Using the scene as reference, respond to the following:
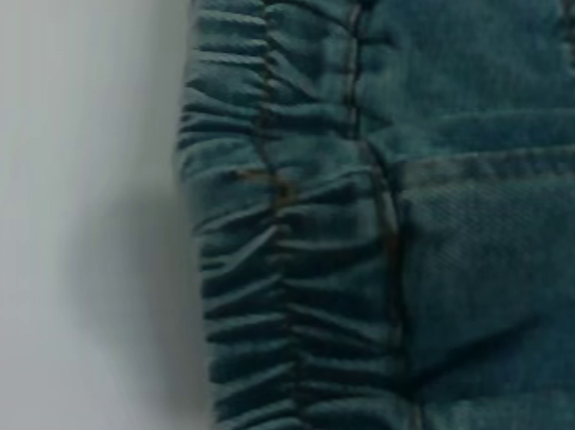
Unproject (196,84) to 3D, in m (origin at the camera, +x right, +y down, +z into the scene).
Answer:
(-0.022, -0.031, 0.249)

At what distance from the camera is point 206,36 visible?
0.25 m

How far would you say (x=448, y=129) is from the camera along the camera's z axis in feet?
0.81

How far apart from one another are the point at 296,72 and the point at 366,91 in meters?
0.02

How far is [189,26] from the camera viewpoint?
25.8cm

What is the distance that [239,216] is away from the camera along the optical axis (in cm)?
23.0

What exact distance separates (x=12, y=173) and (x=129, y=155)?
1.10 inches

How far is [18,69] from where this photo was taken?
0.26 meters

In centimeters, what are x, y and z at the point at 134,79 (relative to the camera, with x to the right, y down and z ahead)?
(-3.8, -3.4, 25.6)

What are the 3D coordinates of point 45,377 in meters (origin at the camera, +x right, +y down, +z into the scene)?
(-0.052, 0.035, 0.223)

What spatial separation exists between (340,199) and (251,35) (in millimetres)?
51

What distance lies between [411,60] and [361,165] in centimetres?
3.7

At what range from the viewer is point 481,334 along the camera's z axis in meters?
0.23

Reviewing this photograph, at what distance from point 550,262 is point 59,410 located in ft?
0.36

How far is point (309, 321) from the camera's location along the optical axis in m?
0.22

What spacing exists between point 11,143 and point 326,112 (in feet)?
0.25

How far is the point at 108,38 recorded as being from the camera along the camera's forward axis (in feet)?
0.86

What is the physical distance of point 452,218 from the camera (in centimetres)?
23.3
